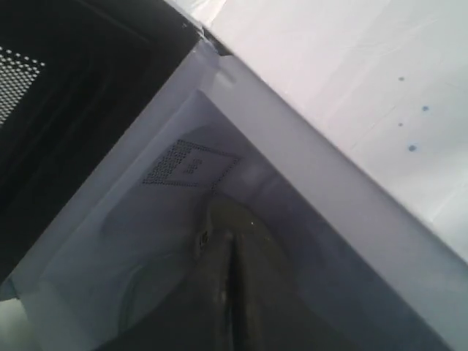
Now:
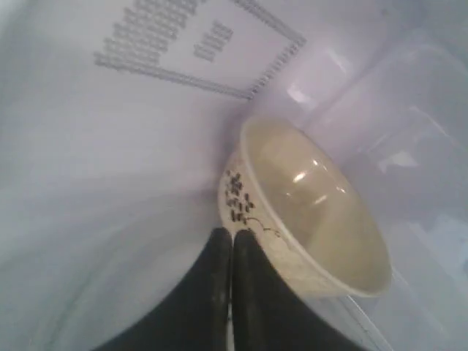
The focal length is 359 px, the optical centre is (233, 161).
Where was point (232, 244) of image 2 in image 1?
on the gripper
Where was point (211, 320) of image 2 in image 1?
on the gripper
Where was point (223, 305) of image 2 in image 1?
on the gripper
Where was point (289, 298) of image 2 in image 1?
on the gripper
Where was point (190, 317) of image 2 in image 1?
on the gripper
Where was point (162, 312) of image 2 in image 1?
on the gripper
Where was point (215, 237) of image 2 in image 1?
on the gripper
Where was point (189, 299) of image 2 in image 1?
on the gripper
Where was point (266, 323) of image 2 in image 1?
on the gripper
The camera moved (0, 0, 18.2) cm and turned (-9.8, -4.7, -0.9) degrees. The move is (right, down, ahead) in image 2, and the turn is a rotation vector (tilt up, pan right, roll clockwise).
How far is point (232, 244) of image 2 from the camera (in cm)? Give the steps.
In image 1: it moves with the camera, so can't triangulate
Depth ≈ 10.4 cm
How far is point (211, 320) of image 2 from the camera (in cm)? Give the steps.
In image 1: it moves with the camera, so can't triangulate
Depth ≈ 6.8 cm
